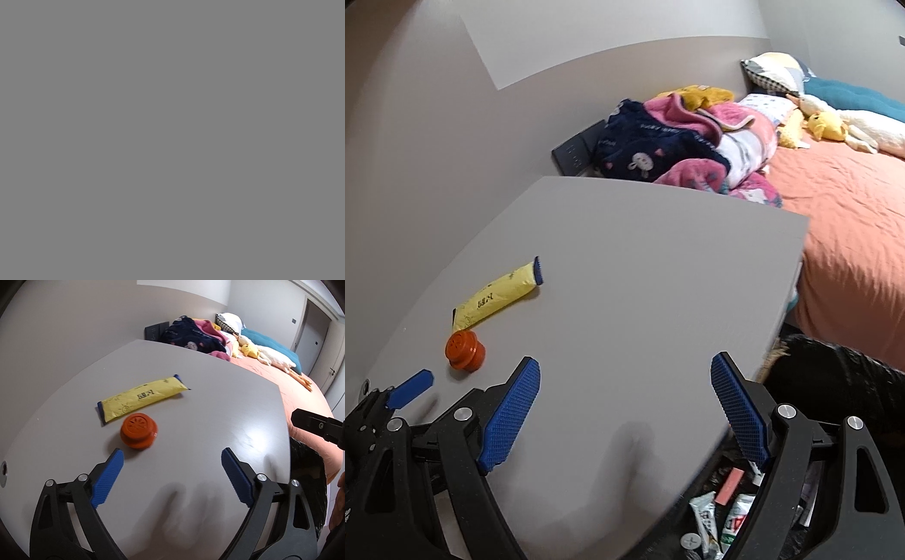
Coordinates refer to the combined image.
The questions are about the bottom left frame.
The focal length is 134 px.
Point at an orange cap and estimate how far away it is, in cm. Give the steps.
Pixel: (138, 434)
Endpoints: (122, 423), (155, 439)
Apparent size = sqrt((155 - 122)^2 + (439 - 423)^2) = 37 px
True size ≈ 4.1 cm
Depth = focal length * true size / apparent size = 134 * 4.1 / 37 = 14.8 cm
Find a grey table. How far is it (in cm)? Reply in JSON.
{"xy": [205, 408], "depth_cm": 21.2}
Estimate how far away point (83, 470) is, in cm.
13.1
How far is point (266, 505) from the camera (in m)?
0.04
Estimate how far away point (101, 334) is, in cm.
27.4
